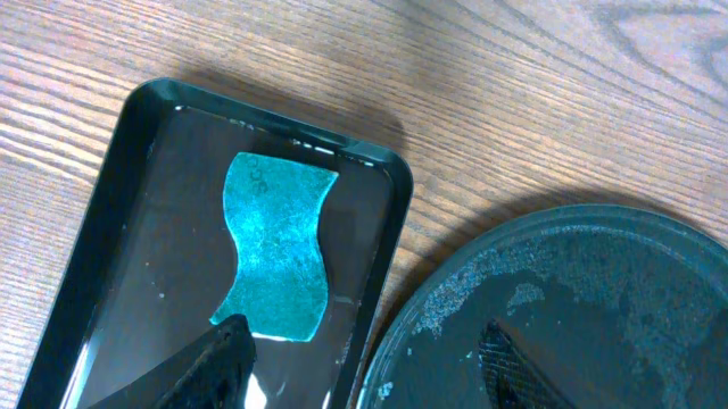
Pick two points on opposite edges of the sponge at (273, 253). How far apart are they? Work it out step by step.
Actual size ~ 11.5 cm
Endpoints: (266, 336), (283, 159)
Size in pixels = sqrt((283 - 266)**2 + (336 - 159)**2) = 178 px
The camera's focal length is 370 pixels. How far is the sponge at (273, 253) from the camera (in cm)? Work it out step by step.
Distance = focal length * actual size / size in pixels = 370 * 11.5 / 178 = 23.9 cm
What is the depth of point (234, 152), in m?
0.266
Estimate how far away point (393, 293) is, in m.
0.279
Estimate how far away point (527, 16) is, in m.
0.301
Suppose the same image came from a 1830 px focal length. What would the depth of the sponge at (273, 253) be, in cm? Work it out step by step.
Distance = focal length * actual size / size in pixels = 1830 * 11.5 / 178 = 118.2 cm
